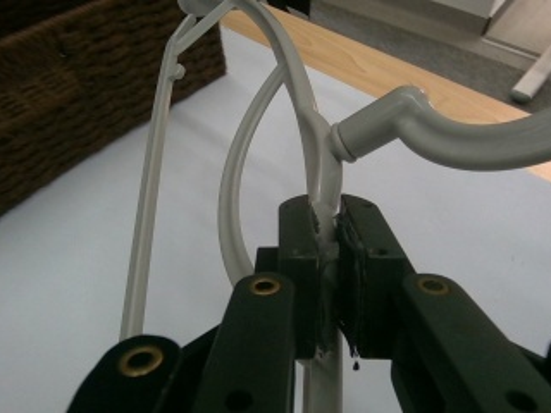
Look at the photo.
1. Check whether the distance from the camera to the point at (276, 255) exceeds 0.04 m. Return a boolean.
true
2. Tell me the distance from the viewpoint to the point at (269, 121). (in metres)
approx. 0.365 m
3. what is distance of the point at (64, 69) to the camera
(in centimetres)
approx. 28.7 cm
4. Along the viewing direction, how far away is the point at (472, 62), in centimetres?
approx. 135.8 cm
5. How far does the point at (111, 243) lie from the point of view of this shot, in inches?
approx. 11.8 in
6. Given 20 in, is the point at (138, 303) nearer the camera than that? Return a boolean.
true
